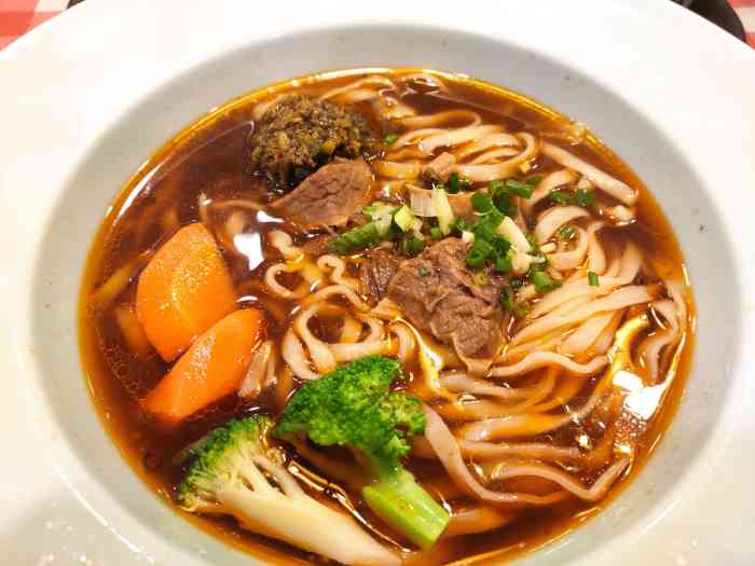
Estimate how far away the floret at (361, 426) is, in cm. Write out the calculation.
Edge pixels: (291, 395), (448, 522)
Real span ≈ 5.6 cm
Apparent span = √((448 − 291)² + (522 − 395)²) = 202 px
Focal length ≈ 550 px
Depth = focal length × real span / apparent span = 550 × 5.6 / 202 = 15.2 cm
